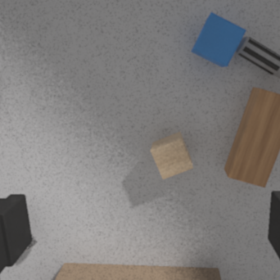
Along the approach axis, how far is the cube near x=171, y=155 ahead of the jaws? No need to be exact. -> Around 0.10 metres to go.
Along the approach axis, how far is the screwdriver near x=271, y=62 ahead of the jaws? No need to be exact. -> Around 0.11 metres to go.
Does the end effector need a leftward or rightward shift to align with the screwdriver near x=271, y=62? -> The answer is right.
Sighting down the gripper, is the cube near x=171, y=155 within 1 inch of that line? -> Yes.
